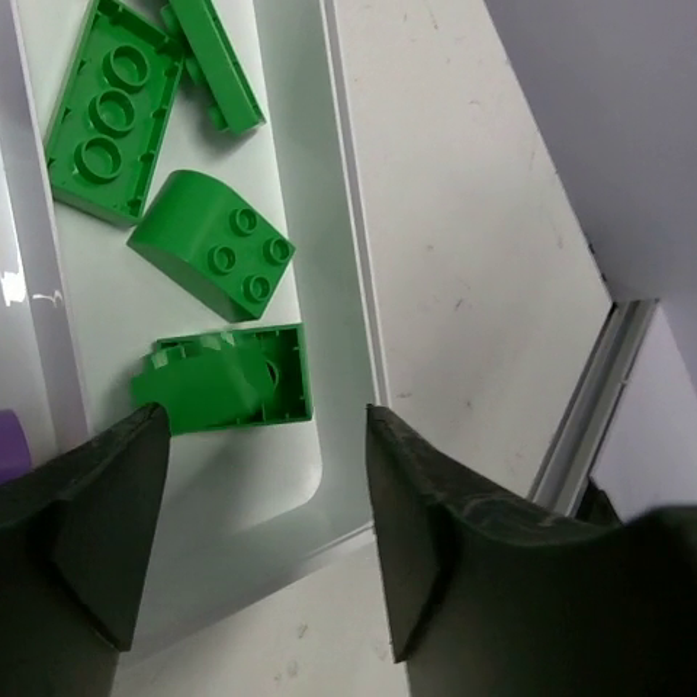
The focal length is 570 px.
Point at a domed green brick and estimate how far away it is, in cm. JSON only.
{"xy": [217, 240], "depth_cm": 18.6}
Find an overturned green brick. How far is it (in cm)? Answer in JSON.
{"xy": [227, 378], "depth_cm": 17.0}
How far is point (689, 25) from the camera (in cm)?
33.2
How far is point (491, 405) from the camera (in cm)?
32.7
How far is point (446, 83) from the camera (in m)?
0.306
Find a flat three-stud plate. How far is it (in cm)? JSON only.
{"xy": [115, 124], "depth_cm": 17.7}
